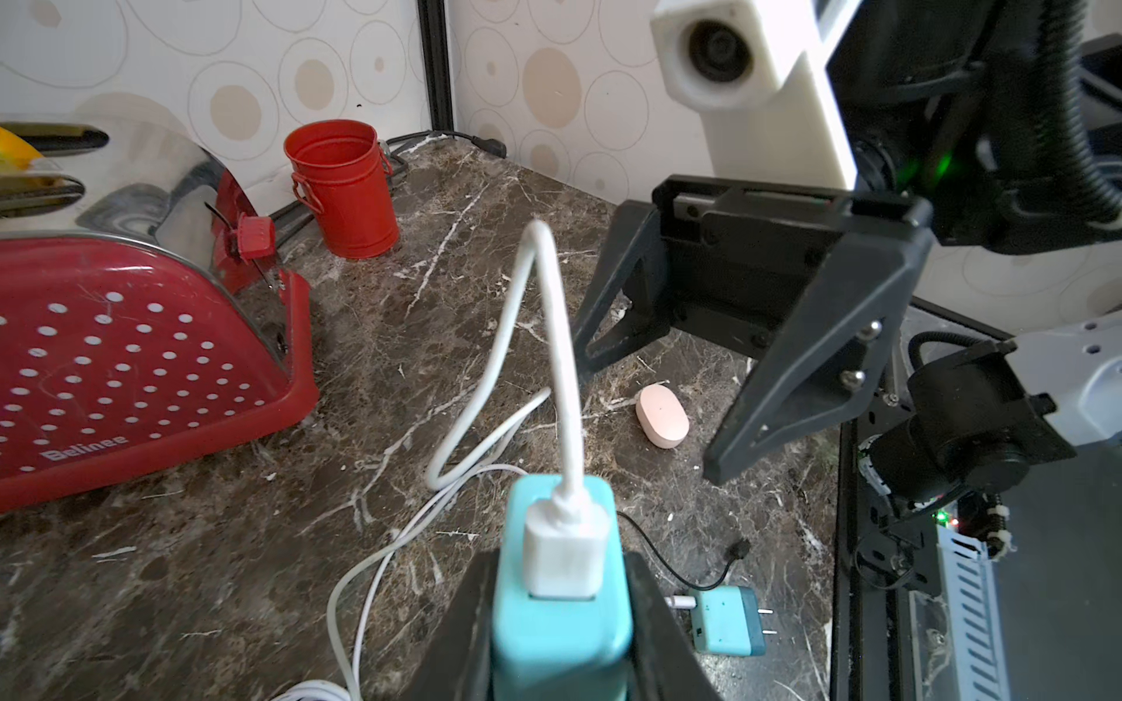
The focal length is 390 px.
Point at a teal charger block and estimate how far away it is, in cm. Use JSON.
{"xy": [726, 611], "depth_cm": 29.1}
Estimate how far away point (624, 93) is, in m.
0.580
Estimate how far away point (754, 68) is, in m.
0.111
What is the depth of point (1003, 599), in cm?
34.1
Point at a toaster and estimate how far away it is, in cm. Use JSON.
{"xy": [158, 327], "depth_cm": 24.4}
